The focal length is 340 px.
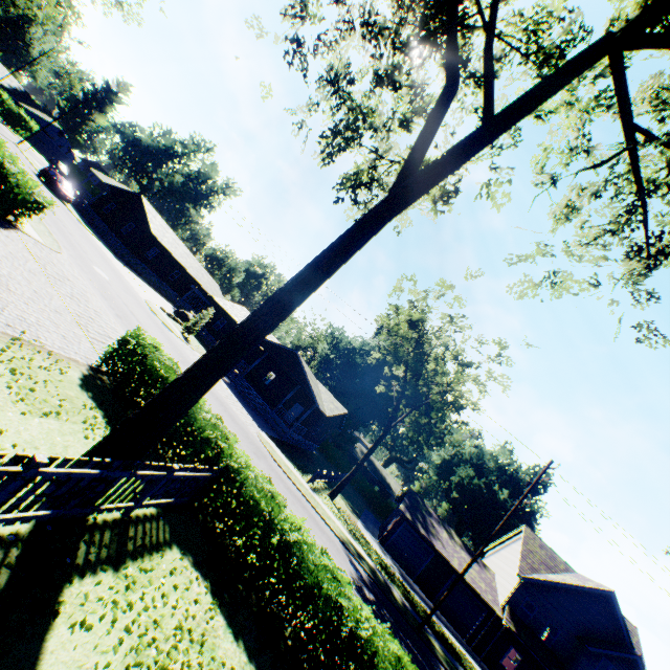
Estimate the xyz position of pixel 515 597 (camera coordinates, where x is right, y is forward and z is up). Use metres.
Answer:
(15.03, 27.88, -21.82)

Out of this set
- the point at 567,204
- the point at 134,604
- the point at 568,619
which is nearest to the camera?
the point at 134,604

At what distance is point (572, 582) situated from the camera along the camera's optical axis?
2770 cm

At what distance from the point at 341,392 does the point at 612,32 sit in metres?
51.7

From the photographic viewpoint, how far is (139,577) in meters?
5.81

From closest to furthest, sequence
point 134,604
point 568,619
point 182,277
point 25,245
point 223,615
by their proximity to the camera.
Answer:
point 134,604, point 223,615, point 25,245, point 568,619, point 182,277

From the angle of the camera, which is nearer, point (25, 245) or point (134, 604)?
point (134, 604)

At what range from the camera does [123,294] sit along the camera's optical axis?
23.1m

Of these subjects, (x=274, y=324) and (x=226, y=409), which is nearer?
(x=274, y=324)

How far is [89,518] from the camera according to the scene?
5.80 metres

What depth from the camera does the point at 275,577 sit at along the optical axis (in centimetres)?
764

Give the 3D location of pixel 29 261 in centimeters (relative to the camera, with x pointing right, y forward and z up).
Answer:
(-1220, 1339, 295)

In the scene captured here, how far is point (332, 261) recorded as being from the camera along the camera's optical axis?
6812 millimetres

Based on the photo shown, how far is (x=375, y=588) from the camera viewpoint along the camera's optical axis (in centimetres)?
1758

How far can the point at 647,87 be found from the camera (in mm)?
8391

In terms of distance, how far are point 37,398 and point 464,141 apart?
1044 centimetres

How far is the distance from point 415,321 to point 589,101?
20.2 m

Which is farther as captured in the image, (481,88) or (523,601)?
(523,601)

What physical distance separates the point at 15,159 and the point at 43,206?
3729 millimetres

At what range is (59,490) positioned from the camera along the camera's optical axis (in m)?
4.86

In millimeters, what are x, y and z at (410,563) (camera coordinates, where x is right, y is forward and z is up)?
(6740, 29750, -20314)

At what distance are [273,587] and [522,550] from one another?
32.9 m

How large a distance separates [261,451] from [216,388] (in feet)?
20.7
